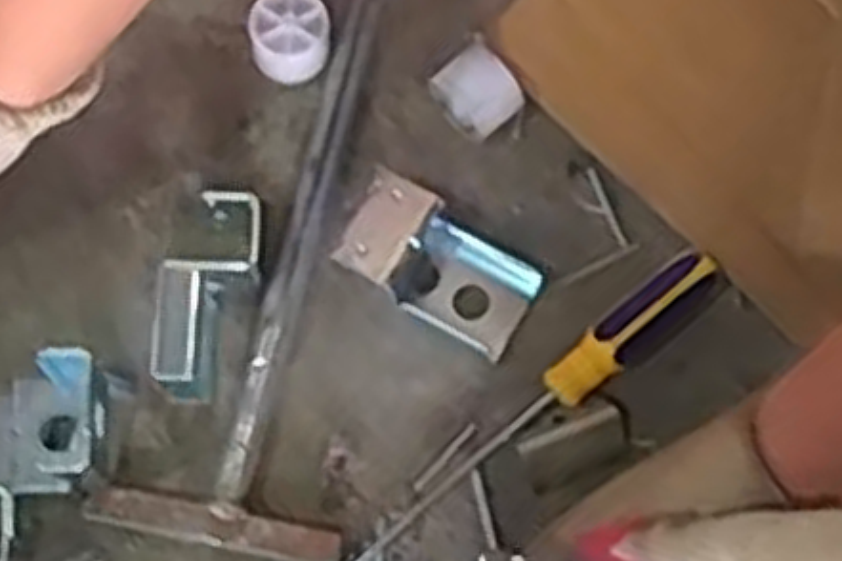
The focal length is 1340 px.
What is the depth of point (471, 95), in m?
0.576
